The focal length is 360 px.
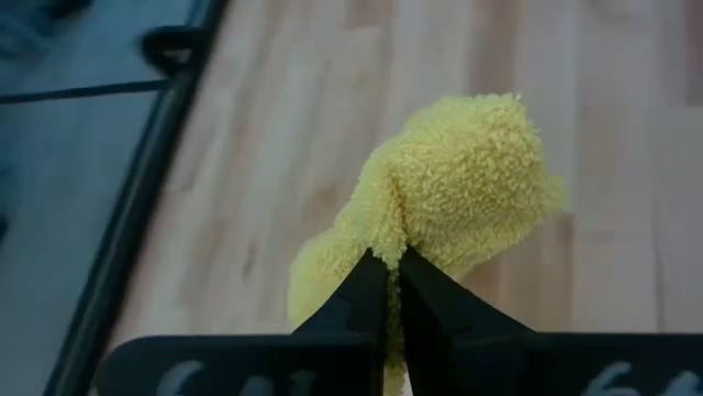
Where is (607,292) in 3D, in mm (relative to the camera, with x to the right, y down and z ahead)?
(156, 56, 217)

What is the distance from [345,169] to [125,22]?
269.9 cm

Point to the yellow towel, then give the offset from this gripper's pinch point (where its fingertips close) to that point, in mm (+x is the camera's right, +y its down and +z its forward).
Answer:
(394, 252), offset (1, -5, -12)

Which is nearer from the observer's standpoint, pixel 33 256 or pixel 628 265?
pixel 628 265

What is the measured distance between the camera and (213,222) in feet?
1.161

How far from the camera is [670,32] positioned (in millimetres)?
253

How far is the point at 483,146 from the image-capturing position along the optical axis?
0.346 ft

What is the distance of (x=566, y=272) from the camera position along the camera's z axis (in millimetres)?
229

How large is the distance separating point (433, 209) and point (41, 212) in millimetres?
2566

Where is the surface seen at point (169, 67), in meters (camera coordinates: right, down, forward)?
(-0.248, -0.179, 0.472)

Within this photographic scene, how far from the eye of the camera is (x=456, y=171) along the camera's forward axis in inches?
4.14

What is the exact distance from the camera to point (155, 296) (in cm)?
35.1

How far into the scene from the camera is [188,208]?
373mm

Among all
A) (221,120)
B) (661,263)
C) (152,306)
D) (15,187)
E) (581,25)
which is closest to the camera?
(661,263)

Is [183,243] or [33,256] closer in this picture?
[183,243]

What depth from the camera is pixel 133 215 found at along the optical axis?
1.250 feet

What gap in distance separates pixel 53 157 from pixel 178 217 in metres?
2.365

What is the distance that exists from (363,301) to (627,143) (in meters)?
0.258
